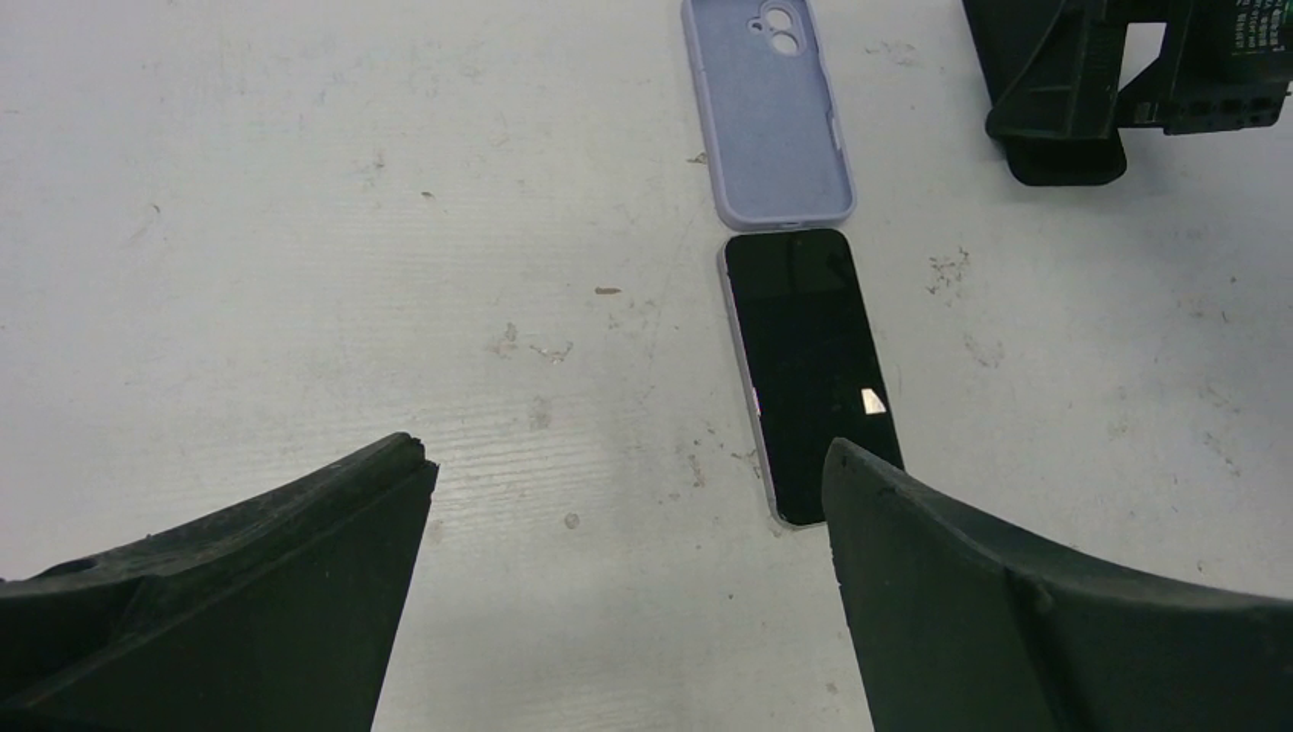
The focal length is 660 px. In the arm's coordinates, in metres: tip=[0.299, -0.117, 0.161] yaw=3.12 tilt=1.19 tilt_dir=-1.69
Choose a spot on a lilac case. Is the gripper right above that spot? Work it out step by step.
Lilac case: at (770, 115)
Spot straight below the gripper: (558, 510)
Offset right in the picture ≈ 0.106 m
Offset up in the picture ≈ 0.215 m
Picture right, in the arm's axes = (cos(yaw), sin(yaw)) = (cos(3.12), sin(3.12)) = (-1.000, 0.022)
Picture up, in the arm's axes = (-sin(yaw), cos(yaw)) = (-0.022, -1.000)
Move = offset right × picture right + offset up × picture up = 0.106 × (-1.000, 0.022) + 0.215 × (-0.022, -1.000) = (-0.111, -0.213) m
Goal = tip + move = (0.299, -0.117) + (-0.111, -0.213) = (0.188, -0.330) m
Length of the move = √((-0.111)² + (-0.213)²) = 0.240 m
Lined up (within 0.02 m)? 0.240 ≥ 0.02, so no
